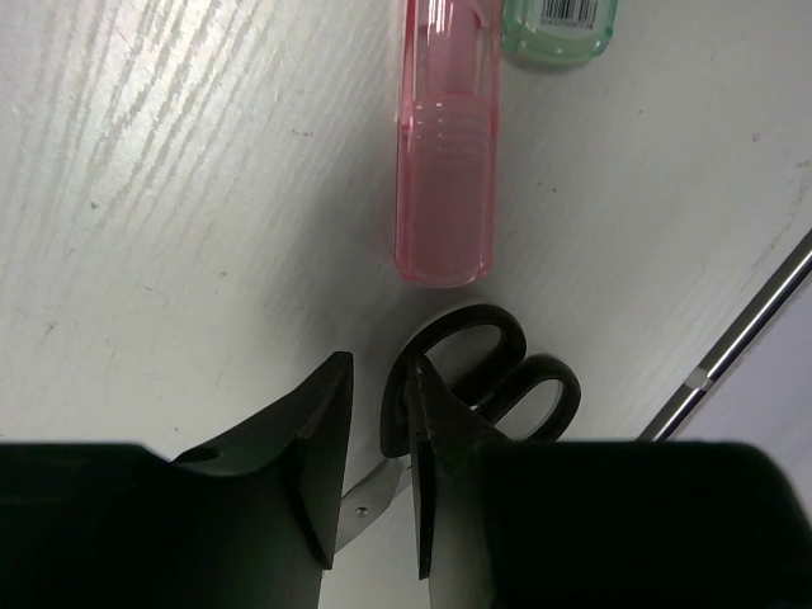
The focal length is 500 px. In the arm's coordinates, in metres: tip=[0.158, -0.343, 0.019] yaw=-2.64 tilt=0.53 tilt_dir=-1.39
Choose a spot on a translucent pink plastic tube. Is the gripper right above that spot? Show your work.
Translucent pink plastic tube: pixel (449, 94)
Where the gripper would land: (375, 354)
Gap right in the picture ≈ 0.017 m
Gap up in the picture ≈ 0.075 m
Picture right, in the arm's axes = (cos(yaw), sin(yaw)) = (cos(-2.64), sin(-2.64)) = (-0.877, -0.481)
Picture up, in the arm's axes = (-sin(yaw), cos(yaw)) = (0.481, -0.877)
Move = gap right * picture right + gap up * picture up = 0.017 * (-0.877, -0.481) + 0.075 * (0.481, -0.877) = (0.021, -0.074) m
Goal = tip + move = (0.158, -0.343) + (0.021, -0.074) = (0.179, -0.417) m
Length of the move = sqrt(0.021^2 + (-0.074)^2) = 0.077 m
Lined up (within 0.02 m)? 0.077 >= 0.02, so no
